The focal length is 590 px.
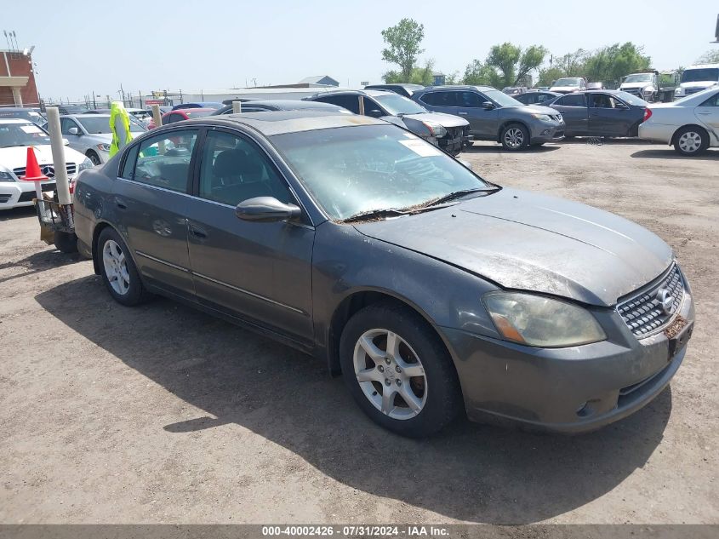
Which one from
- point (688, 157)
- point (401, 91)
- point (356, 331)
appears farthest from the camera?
point (401, 91)

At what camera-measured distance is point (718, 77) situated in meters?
27.7

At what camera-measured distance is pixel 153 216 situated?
4516 mm

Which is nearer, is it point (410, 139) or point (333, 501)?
point (333, 501)

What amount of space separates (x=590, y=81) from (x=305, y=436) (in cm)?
7828

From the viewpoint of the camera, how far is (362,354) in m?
3.27

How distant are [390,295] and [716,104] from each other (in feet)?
44.2

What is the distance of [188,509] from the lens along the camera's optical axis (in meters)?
2.72

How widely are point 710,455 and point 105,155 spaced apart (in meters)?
12.3

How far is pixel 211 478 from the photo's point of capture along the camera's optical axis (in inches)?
116

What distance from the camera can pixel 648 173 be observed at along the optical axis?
1173 cm

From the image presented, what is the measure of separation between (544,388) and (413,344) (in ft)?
2.14

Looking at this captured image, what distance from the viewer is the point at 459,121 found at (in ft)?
45.1

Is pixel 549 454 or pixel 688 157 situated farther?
pixel 688 157

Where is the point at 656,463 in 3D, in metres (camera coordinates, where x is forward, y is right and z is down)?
(2.90, 1.46, 0.95)

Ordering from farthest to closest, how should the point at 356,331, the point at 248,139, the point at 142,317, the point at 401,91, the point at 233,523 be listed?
1. the point at 401,91
2. the point at 142,317
3. the point at 248,139
4. the point at 356,331
5. the point at 233,523

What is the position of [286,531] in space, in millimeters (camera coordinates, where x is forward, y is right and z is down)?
(2572, -318, 1141)

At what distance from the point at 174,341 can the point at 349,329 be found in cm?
190

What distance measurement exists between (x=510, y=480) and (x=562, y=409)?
0.47 m

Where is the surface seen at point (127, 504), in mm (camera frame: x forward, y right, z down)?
(2766, -1087, 1099)

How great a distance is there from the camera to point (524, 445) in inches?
122

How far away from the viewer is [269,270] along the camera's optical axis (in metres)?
3.63
